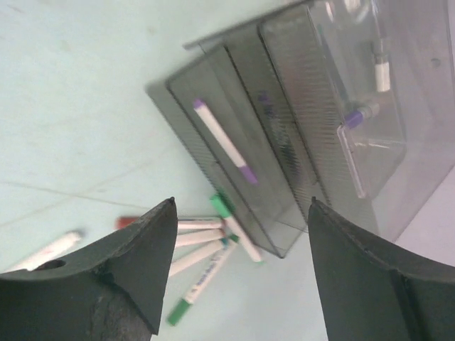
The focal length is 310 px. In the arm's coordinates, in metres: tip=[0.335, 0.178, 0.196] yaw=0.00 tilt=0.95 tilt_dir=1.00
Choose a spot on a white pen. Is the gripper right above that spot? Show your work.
White pen: pixel (48, 250)
Going straight down, the gripper lands at: (127, 167)
Offset right in the image ≈ -0.069 m
Offset up in the image ≈ -0.067 m
Image right, in the arm's axes = (cos(yaw), sin(yaw)) = (cos(0.00), sin(0.00)) = (1.000, 0.000)
Image up, in the arm's axes = (-sin(yaw), cos(yaw)) = (0.000, 1.000)
Move = offset right × image right + offset up × image up = -0.069 × (1.000, 0.000) + (-0.067) × (0.000, 1.000) = (-0.069, -0.067) m
Goal = tip + move = (0.335, 0.178) + (-0.069, -0.067) = (0.266, 0.111) m
Length of the move = √((-0.069)² + (-0.067)²) = 0.096 m
Lined up (within 0.02 m)? 0.096 ≥ 0.02, so no
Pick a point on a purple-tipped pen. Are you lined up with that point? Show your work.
Purple-tipped pen: pixel (222, 142)
Going straight down, the gripper lands at: (127, 167)
Offset right in the image ≈ 0.101 m
Offset up in the image ≈ 0.022 m
Image right, in the arm's axes = (cos(yaw), sin(yaw)) = (cos(0.00), sin(0.00)) = (1.000, 0.000)
Image up, in the arm's axes = (-sin(yaw), cos(yaw)) = (0.000, 1.000)
Move = offset right × image right + offset up × image up = 0.101 × (1.000, 0.000) + 0.022 × (0.000, 1.000) = (0.101, 0.022) m
Goal = tip + move = (0.335, 0.178) + (0.101, 0.022) = (0.436, 0.200) m
Length of the move = √(0.101² + 0.022²) = 0.103 m
Lined up (within 0.02 m)? 0.103 ≥ 0.02, so no
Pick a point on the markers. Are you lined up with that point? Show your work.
Markers: pixel (205, 253)
Going straight down, the gripper lands at: (127, 167)
Offset right in the image ≈ 0.082 m
Offset up in the image ≈ -0.104 m
Image right, in the arm's axes = (cos(yaw), sin(yaw)) = (cos(0.00), sin(0.00)) = (1.000, 0.000)
Image up, in the arm's axes = (-sin(yaw), cos(yaw)) = (0.000, 1.000)
Move = offset right × image right + offset up × image up = 0.082 × (1.000, 0.000) + (-0.104) × (0.000, 1.000) = (0.082, -0.104) m
Goal = tip + move = (0.335, 0.178) + (0.082, -0.104) = (0.417, 0.074) m
Length of the move = √(0.082² + (-0.104)²) = 0.132 m
Lined up (within 0.02 m)? 0.132 ≥ 0.02, so no
